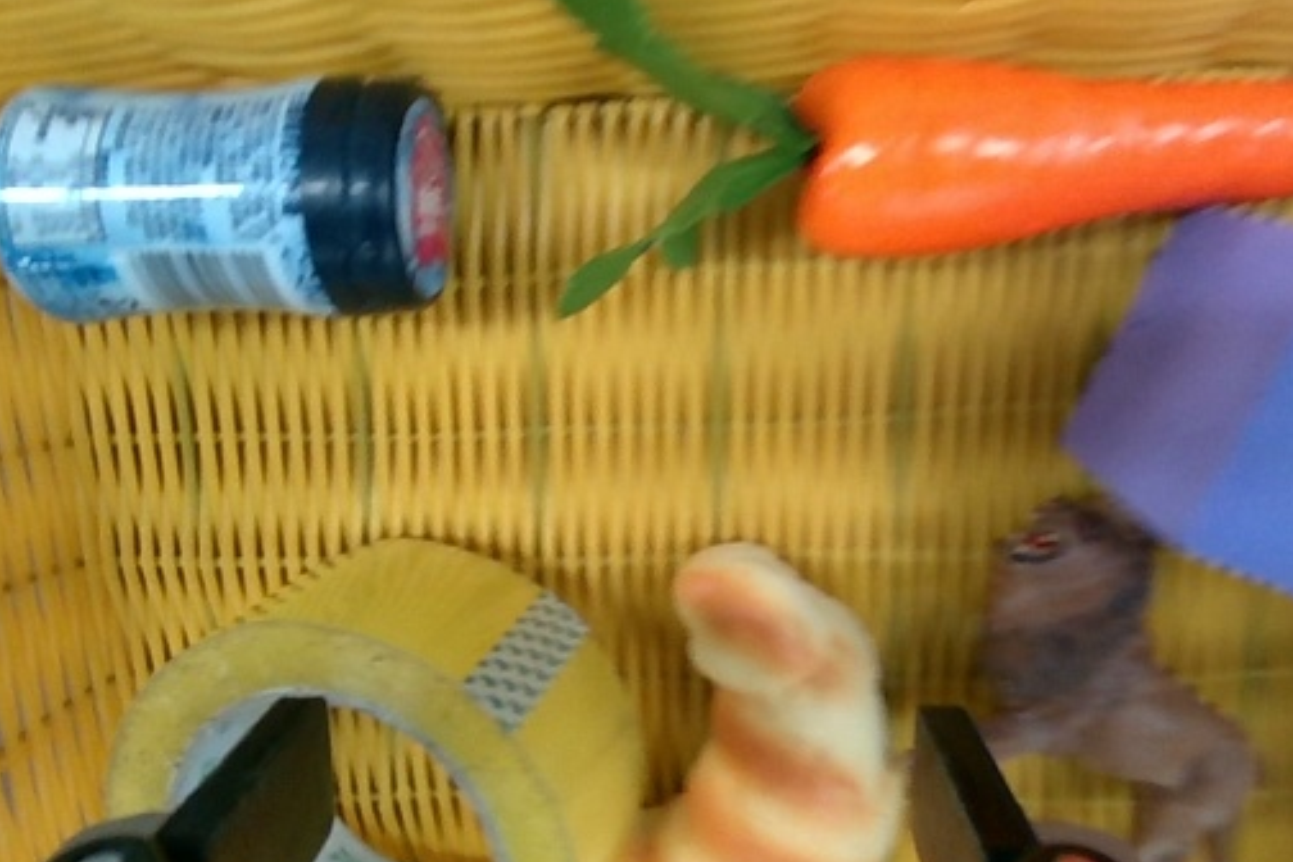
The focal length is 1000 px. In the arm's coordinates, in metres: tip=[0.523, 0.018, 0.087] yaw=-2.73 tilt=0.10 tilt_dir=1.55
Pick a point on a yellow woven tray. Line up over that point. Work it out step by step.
Yellow woven tray: at (637, 516)
Where the gripper would land: (663, 535)
Gap right in the image ≈ -0.007 m
Gap up in the image ≈ 0.005 m
Image right, in the arm's axes = (cos(yaw), sin(yaw)) = (cos(-2.73), sin(-2.73)) = (-0.916, -0.400)
Image up, in the arm's axes = (-sin(yaw), cos(yaw)) = (0.400, -0.916)
Move = gap right × image right + gap up × image up = -0.007 × (-0.916, -0.400) + 0.005 × (0.400, -0.916) = (0.008, -0.002) m
Goal = tip + move = (0.523, 0.018) + (0.008, -0.002) = (0.531, 0.016) m
Distance to move = √(0.008² + (-0.002)²) = 0.008 m
Lined up already (within 0.02 m)? 0.008 < 0.02, so yes
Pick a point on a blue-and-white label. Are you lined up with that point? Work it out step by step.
Blue-and-white label: at (216, 196)
Where the gripper would land: (663, 535)
Gap right in the image ≈ -0.079 m
Gap up in the image ≈ 0.087 m
Image right, in the arm's axes = (cos(yaw), sin(yaw)) = (cos(-2.73), sin(-2.73)) = (-0.916, -0.400)
Image up, in the arm's axes = (-sin(yaw), cos(yaw)) = (0.400, -0.916)
Move = gap right × image right + gap up × image up = -0.079 × (-0.916, -0.400) + 0.087 × (0.400, -0.916) = (0.107, -0.048) m
Goal = tip + move = (0.523, 0.018) + (0.107, -0.048) = (0.630, -0.030) m
Distance to move = √(0.107² + (-0.048)²) = 0.117 m
Lined up (within 0.02 m)? 0.117 ≥ 0.02, so no
